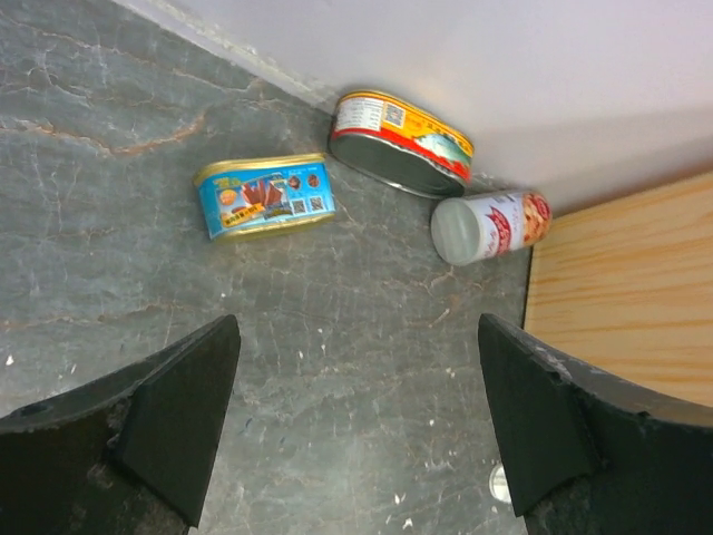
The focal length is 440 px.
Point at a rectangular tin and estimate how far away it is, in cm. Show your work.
Pixel: (259, 197)
Edges: (202, 204), (328, 185)
Size in pixels = sqrt((328 - 202)^2 + (204 - 185)^2) = 127 px
Real size: about 9.5 cm
Depth = focal length * real size / size in pixels = 440 * 9.5 / 127 = 32.9 cm
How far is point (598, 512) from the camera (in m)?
0.076
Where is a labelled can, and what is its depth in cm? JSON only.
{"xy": [384, 136], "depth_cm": 36.0}
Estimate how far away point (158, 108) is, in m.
0.331
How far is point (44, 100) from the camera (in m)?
0.292
